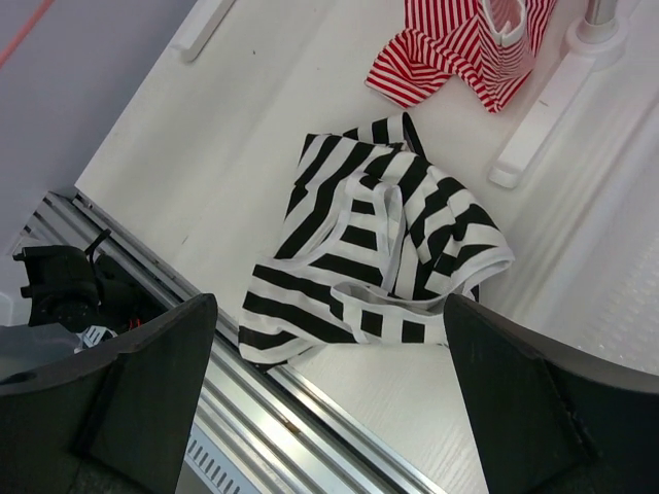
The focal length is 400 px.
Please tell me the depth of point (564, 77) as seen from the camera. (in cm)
41.1
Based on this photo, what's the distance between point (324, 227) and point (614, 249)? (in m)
0.292
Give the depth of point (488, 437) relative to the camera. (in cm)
11.1
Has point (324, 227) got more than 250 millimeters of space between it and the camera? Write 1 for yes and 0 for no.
1
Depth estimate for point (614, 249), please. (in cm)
36.9
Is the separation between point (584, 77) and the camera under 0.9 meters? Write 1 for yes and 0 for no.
1
